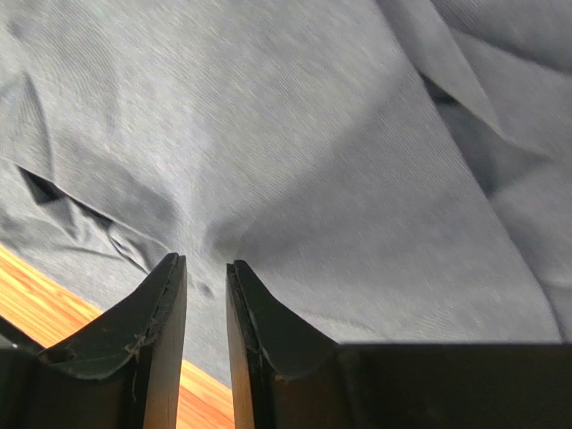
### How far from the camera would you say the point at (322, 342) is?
Around 0.084 m

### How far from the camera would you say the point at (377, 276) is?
Around 0.148 m

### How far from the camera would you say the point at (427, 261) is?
Around 0.140 m

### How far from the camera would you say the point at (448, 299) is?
Around 0.146 m

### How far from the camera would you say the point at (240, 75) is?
Around 0.123 m

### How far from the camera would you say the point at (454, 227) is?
Around 0.131 m

